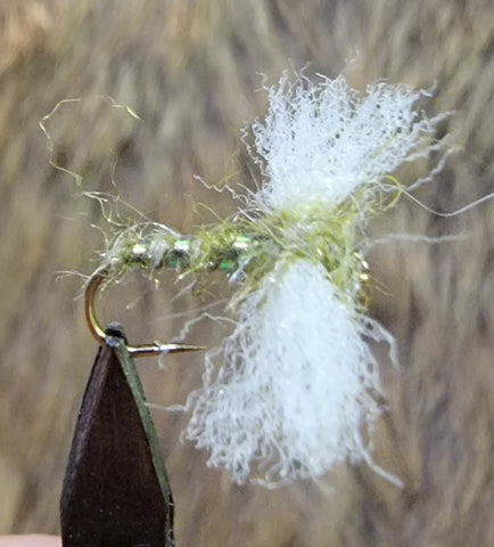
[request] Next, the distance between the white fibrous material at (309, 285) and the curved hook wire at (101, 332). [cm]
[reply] 0.7 centimeters
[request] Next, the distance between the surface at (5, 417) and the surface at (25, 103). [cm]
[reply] 1.2 centimeters
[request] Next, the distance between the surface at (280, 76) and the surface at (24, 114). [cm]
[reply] 1.0 centimeters
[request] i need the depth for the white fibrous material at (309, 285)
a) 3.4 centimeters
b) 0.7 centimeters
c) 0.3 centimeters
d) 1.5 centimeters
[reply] a) 3.4 centimeters
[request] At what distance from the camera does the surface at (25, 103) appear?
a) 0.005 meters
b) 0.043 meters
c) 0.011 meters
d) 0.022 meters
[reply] b) 0.043 meters
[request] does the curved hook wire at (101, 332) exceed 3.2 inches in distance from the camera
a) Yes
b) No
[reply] b) No
